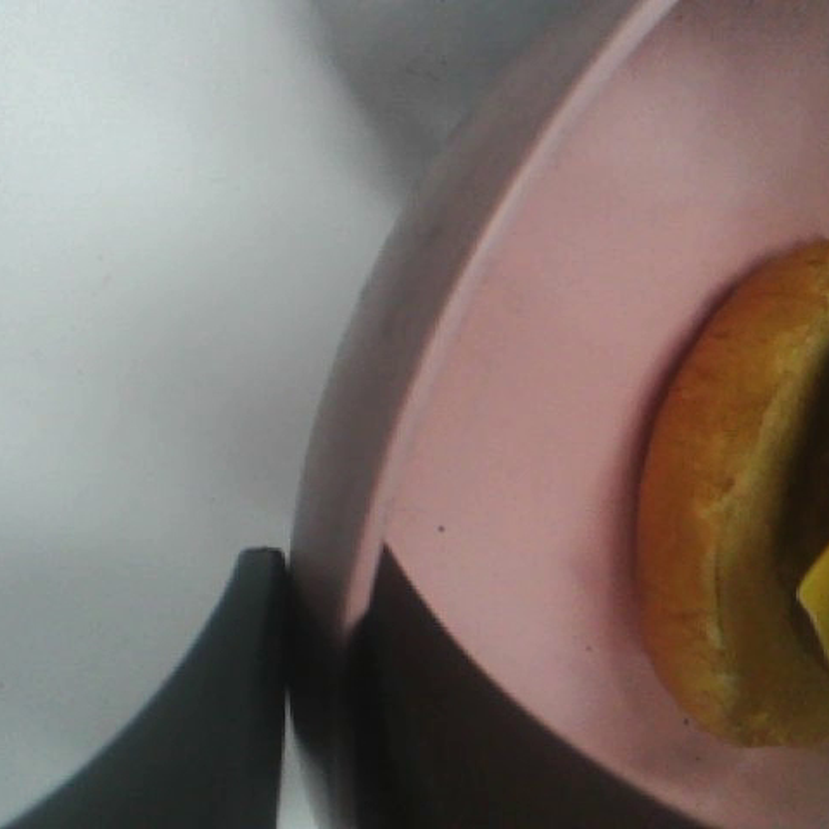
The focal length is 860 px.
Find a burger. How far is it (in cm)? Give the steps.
Position in the image: (745, 555)
Edge pixels: (741, 280), (741, 745)
Size in the image = 745 - 280 = 465 px
True size ≈ 8.1 cm
Distance from the camera = focal length · true size / size in the image = 860 · 8.1 / 465 = 15.0 cm
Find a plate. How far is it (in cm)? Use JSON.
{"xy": [518, 430], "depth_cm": 13.7}
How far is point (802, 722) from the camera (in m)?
0.15
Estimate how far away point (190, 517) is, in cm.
24.8
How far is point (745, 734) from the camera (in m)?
0.15
